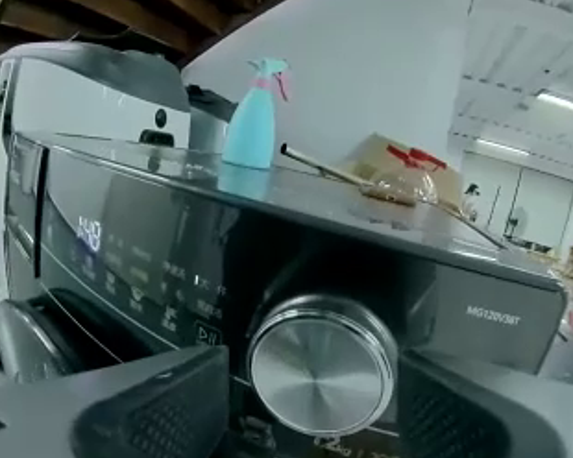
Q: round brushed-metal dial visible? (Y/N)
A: Y
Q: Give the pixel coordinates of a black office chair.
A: not in frame
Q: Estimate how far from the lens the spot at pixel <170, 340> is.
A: 0.155 m
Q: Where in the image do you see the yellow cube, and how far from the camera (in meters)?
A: yellow cube not found
